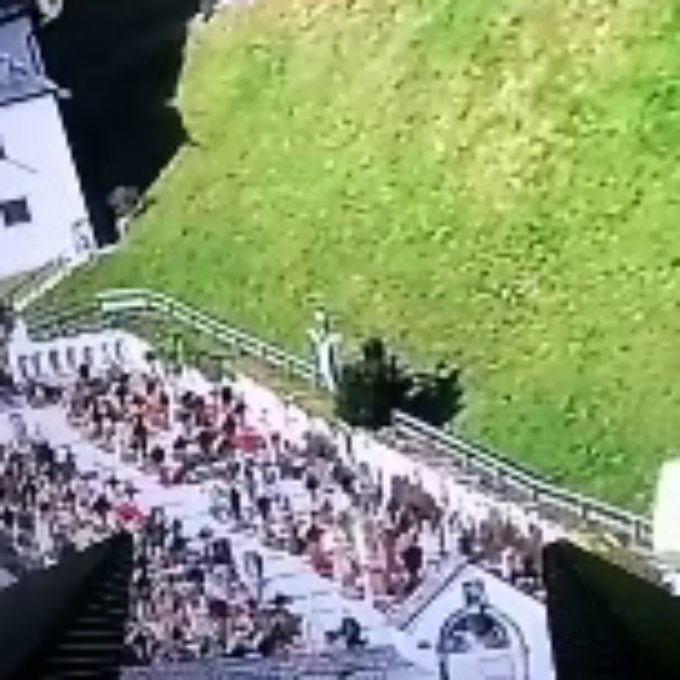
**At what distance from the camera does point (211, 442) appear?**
370 mm.

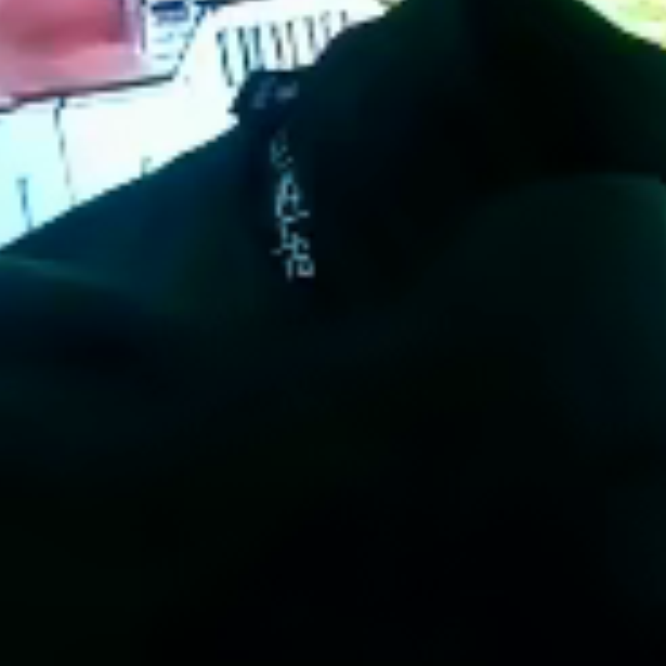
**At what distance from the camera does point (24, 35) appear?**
301 mm.

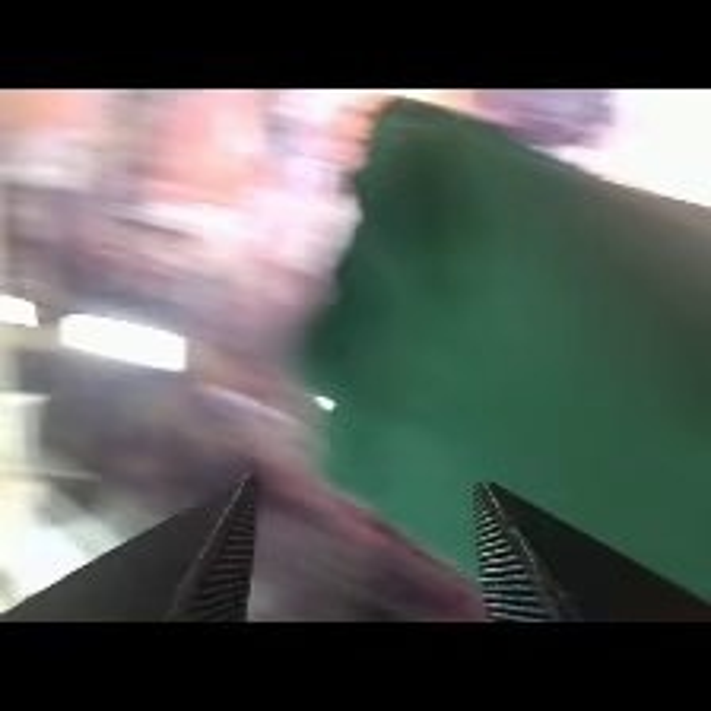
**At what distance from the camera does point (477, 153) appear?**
274 mm.

